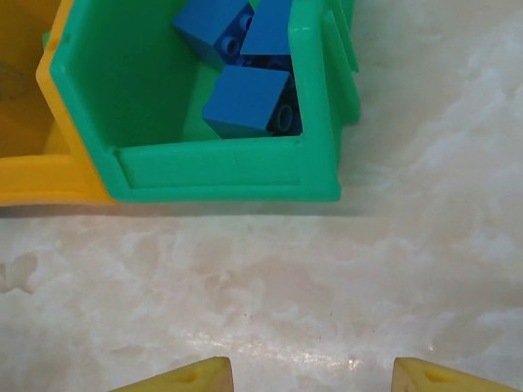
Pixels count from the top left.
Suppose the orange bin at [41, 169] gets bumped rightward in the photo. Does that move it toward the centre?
yes

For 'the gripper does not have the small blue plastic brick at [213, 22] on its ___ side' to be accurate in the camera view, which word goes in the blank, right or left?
right

